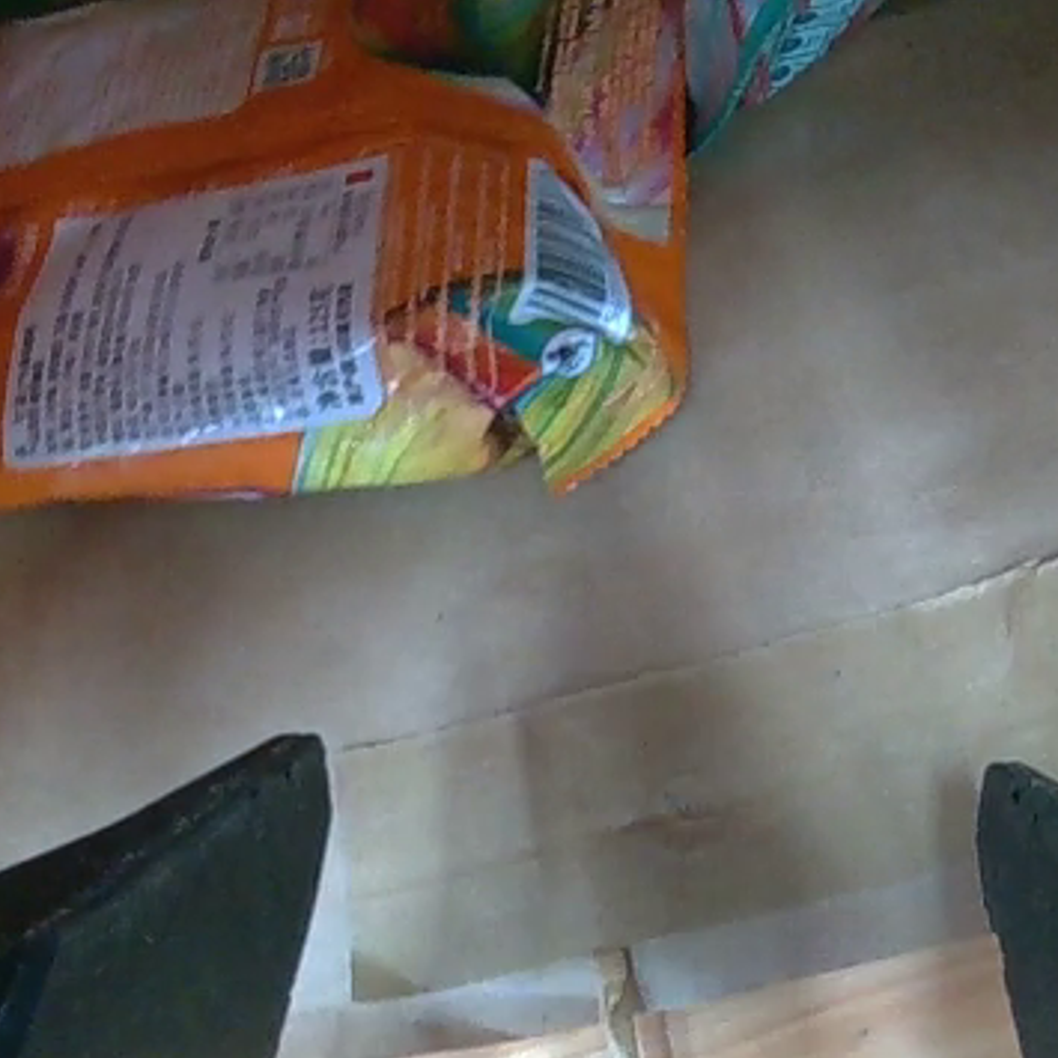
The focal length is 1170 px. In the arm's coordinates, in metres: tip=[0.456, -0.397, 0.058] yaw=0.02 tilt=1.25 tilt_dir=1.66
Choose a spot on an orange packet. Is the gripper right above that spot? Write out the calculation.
Orange packet: pixel (329, 222)
Where the gripper would land: (686, 825)
Gap right in the image: about -0.052 m
Gap up in the image: about 0.087 m
Image right, in the arm's axes = (cos(yaw), sin(yaw)) = (cos(0.02), sin(0.02)) = (1.000, 0.020)
Image up, in the arm's axes = (-sin(yaw), cos(yaw)) = (-0.020, 1.000)
Move = gap right * image right + gap up * image up = -0.052 * (1.000, 0.020) + 0.087 * (-0.020, 1.000) = (-0.054, 0.086) m
Goal = tip + move = (0.456, -0.397) + (-0.054, 0.086) = (0.402, -0.311) m
Distance to move = sqrt((-0.054)^2 + 0.086^2) = 0.102 m
Lined up (within 0.02 m)? 0.102 >= 0.02, so no
